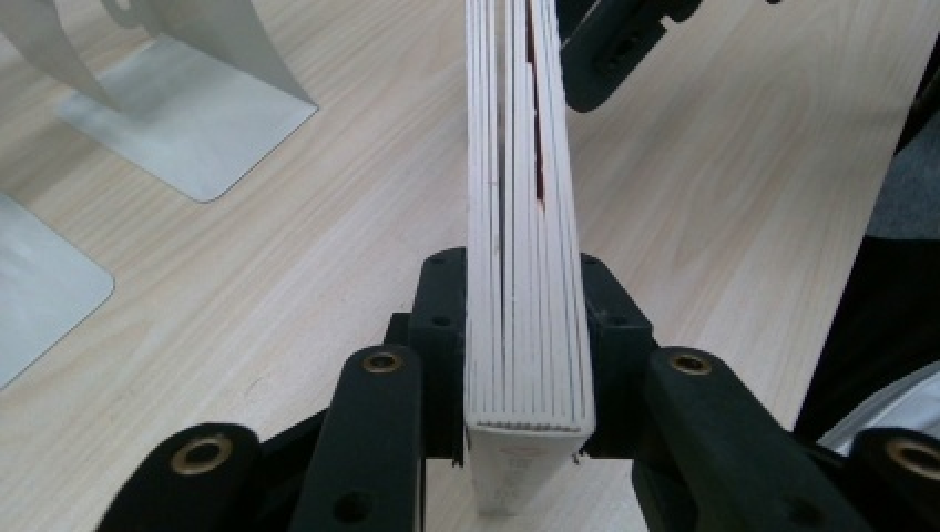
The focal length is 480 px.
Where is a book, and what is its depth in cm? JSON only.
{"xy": [526, 375], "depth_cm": 7.4}
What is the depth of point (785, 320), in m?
0.207
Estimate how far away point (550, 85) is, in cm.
9.6
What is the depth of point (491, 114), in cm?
9.3
